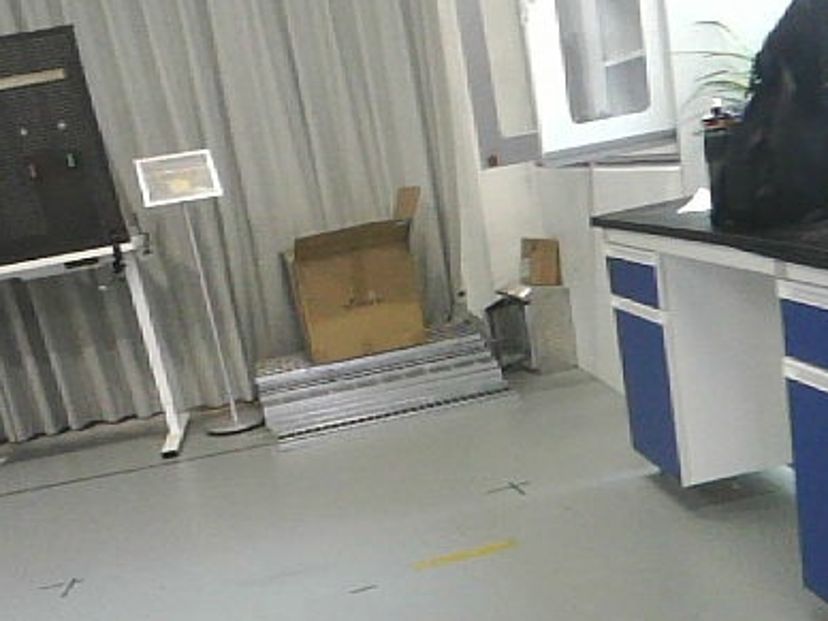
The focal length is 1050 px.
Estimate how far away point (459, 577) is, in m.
2.583
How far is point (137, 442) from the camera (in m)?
4.486
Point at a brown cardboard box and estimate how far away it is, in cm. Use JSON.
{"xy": [357, 289], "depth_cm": 432.5}
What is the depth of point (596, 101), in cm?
283.3
